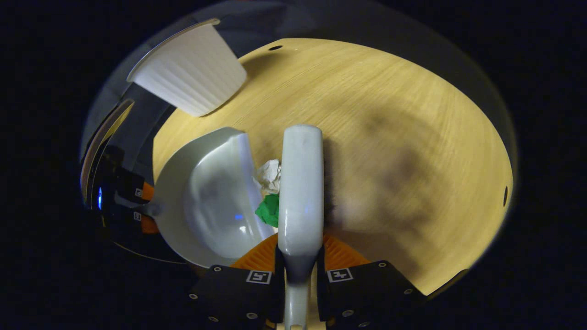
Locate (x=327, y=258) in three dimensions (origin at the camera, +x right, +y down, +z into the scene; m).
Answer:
(0.024, 0.074, 0.086)

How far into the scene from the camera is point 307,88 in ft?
0.690

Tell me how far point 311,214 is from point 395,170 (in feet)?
0.385

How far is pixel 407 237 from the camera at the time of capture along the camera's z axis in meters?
0.114

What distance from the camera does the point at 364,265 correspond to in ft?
0.216

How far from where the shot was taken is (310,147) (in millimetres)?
119

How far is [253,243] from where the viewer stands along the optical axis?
6.05 inches

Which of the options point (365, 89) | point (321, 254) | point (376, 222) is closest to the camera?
point (321, 254)

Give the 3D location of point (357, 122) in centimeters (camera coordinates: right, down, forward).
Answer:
(8.3, -6.9, 17.1)

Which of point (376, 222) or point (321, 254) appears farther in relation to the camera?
point (376, 222)

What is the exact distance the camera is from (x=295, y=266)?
0.096 m

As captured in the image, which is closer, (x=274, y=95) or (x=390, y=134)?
(x=390, y=134)

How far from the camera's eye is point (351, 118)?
0.574ft

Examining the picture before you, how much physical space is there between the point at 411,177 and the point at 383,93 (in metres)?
0.154

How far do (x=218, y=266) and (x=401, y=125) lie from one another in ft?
0.835

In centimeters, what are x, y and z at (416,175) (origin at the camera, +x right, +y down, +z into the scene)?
(14.7, 1.0, 13.2)

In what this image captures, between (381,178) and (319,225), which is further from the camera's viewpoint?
(381,178)

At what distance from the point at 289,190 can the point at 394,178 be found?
122mm

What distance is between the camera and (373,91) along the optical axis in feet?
0.590

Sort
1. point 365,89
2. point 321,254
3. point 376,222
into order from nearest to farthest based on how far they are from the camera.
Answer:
point 321,254, point 376,222, point 365,89

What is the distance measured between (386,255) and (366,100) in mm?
237

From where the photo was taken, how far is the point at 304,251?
0.097 meters
